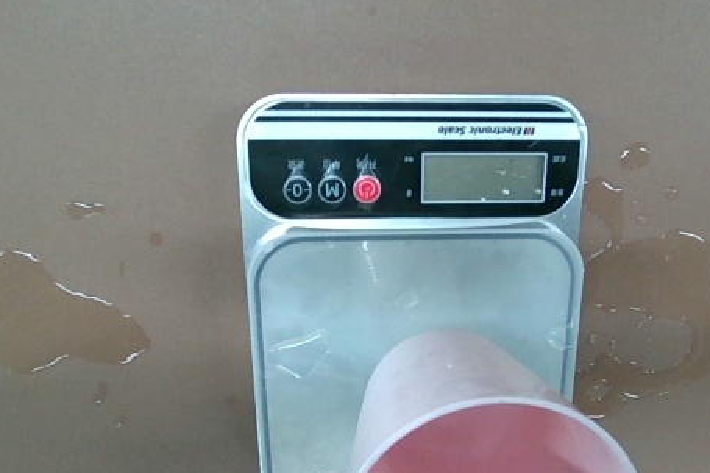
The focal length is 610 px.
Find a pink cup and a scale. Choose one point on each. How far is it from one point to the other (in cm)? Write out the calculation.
Pink cup: at (493, 465), depth ≈ 22.4 cm
Scale: at (403, 216), depth ≈ 26.2 cm
Offset in the image plane ≈ 10.2 cm
Depth offset = 26.2 - 22.4 = 3.8 cm
Distance = sqrt(offset in the image plane^2 + depth offset^2) = sqrt(10.2^2 + 3.8^2) = 10.9 cm
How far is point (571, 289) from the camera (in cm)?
26.2
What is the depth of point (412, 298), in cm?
25.9
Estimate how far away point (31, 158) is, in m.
0.259
